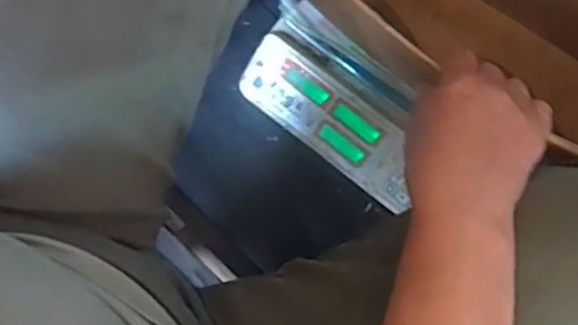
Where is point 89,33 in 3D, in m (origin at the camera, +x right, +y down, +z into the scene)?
(-0.108, -0.071, 0.349)

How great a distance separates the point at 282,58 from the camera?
28.80 inches

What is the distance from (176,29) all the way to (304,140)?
1.331 ft

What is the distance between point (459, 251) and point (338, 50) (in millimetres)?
401

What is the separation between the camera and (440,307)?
33.7 centimetres

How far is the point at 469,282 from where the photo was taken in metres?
0.341

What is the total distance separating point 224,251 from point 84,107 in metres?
0.413

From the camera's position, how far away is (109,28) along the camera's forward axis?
349 millimetres

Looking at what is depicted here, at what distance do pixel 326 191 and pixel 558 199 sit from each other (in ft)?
1.319

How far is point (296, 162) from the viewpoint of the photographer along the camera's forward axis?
77.7 centimetres

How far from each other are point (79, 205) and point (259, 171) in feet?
1.250

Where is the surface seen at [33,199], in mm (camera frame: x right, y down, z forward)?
(-146, 19, 385)

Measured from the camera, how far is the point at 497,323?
1.128 ft

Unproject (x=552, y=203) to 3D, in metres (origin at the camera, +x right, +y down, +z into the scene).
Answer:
(0.155, 0.023, 0.379)

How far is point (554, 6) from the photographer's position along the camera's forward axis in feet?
1.954

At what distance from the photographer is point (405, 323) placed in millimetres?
341

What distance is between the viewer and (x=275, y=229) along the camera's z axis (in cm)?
75.7
